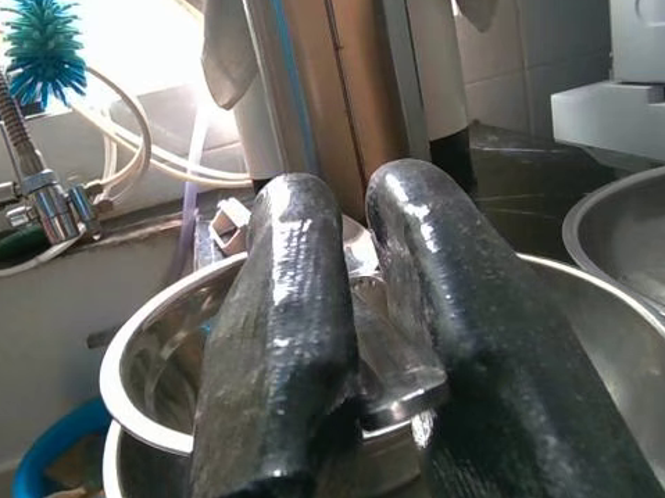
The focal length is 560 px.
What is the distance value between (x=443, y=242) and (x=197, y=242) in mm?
401

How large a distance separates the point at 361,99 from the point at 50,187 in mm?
226

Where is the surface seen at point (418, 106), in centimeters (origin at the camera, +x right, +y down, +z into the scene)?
(5.6, -9.4, 36.3)

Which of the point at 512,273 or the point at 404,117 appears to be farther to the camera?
the point at 404,117

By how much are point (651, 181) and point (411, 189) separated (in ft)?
0.83

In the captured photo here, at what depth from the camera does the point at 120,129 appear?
495mm

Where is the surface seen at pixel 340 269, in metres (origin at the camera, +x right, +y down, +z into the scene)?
(0.001, 0.003, 0.069)

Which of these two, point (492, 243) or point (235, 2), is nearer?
point (492, 243)

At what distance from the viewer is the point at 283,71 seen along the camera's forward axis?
351mm

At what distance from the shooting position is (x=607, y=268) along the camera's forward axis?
237mm

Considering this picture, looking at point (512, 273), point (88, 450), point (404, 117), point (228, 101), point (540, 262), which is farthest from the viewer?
point (88, 450)

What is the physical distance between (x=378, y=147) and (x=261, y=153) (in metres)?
0.13

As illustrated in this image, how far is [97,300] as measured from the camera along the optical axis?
1.795 ft

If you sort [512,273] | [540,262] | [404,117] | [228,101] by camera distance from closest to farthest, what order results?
[512,273]
[540,262]
[404,117]
[228,101]

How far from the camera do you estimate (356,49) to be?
34.2 centimetres

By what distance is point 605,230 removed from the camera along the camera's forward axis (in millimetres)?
264

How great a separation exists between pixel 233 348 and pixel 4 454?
65.1 cm

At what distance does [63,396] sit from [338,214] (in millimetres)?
584

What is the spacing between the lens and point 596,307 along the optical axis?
187 mm

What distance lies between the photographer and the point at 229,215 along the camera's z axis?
16.53 inches

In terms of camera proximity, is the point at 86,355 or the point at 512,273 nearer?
the point at 512,273

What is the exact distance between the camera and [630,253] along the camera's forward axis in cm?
25.2

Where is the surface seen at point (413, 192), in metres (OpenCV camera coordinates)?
(0.012, -0.008, 0.082)
